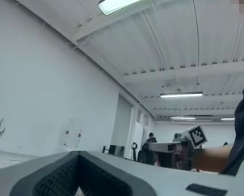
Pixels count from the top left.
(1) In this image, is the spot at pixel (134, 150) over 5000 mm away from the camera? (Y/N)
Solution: N
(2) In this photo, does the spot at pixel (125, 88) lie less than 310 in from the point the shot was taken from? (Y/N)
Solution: Y
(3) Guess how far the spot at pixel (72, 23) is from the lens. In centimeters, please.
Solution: 189.2 cm
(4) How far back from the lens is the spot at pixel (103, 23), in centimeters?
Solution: 170.3 cm
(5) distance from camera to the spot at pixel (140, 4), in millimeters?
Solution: 1410 mm
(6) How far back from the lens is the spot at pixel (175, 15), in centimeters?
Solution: 169.7 cm
